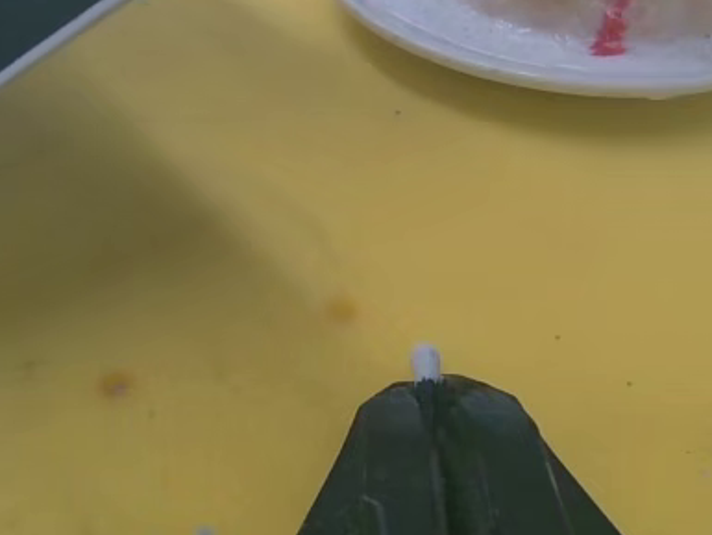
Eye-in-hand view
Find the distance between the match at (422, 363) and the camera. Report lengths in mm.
Roughly 109 mm
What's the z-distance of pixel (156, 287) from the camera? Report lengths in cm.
Roughly 12.1 cm
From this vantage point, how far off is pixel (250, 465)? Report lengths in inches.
Roughly 3.8 in
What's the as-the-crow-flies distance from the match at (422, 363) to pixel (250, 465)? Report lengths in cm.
Roughly 3.0 cm
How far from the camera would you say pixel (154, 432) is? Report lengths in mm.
Roughly 101 mm
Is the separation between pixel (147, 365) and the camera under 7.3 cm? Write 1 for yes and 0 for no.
0
